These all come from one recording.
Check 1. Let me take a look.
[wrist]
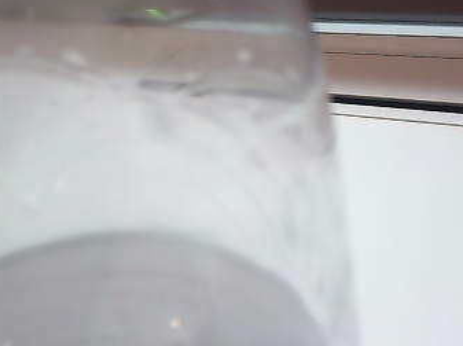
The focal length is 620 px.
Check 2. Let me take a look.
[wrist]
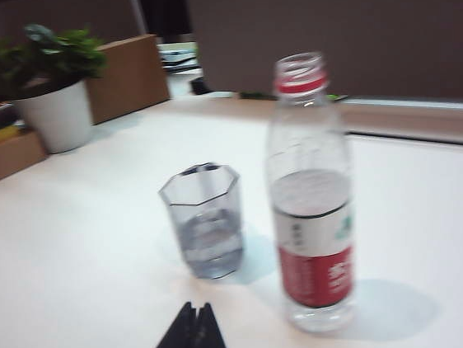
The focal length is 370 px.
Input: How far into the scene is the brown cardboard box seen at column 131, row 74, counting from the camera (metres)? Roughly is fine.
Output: Approx. 1.02 m
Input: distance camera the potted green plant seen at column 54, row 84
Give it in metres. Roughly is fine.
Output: Approx. 0.85 m
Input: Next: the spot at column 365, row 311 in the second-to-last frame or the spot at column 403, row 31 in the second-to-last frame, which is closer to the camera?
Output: The spot at column 365, row 311 in the second-to-last frame
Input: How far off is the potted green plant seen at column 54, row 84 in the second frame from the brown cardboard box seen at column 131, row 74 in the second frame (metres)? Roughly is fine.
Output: Approx. 0.22 m
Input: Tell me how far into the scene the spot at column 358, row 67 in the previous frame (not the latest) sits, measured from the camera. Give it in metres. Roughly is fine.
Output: Approx. 0.49 m
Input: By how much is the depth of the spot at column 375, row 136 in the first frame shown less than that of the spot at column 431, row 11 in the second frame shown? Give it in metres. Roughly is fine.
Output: 0.21 m
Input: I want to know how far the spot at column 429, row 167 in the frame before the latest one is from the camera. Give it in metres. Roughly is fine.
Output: Approx. 0.36 m
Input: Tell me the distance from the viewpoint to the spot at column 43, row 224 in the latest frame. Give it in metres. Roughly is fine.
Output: Approx. 0.58 m
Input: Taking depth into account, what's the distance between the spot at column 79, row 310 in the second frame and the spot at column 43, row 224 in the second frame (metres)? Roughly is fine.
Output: Approx. 0.23 m
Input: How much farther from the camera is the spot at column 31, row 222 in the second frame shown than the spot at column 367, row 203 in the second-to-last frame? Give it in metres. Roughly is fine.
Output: 0.26 m
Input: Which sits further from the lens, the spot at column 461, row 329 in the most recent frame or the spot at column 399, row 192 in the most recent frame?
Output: The spot at column 399, row 192 in the most recent frame
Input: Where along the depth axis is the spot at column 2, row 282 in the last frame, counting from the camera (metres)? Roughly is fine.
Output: Approx. 0.47 m
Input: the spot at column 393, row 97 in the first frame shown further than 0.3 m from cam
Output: Yes
